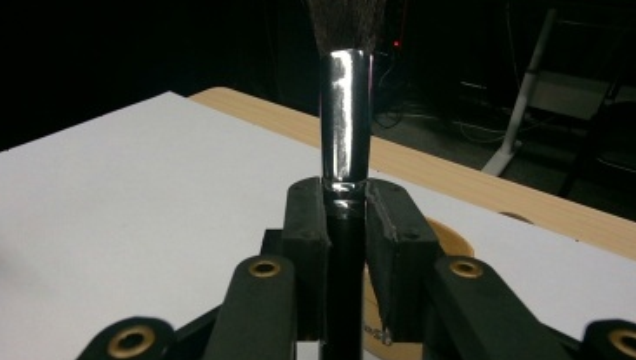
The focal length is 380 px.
- Estimate the distance between the camera and pixel (178, 169). (in metres)
= 0.442
- Estimate the distance between the camera and pixel (449, 220). (in metres)
= 0.366
- Estimate the distance between the camera and pixel (419, 6). (in metres)
= 1.860
- Estimate the distance between the camera and pixel (572, 79). (in metres)
= 1.402
- Estimate the distance between the camera and pixel (404, 226). (in metres)
= 0.075
- Estimate the distance between the camera and pixel (39, 246). (in metres)
= 0.340
- Give an estimate of the distance between pixel (178, 169) and pixel (572, 79). (in metres)
= 1.505
- So how far away from us is pixel (136, 218) in this picture? (in metres)
= 0.371
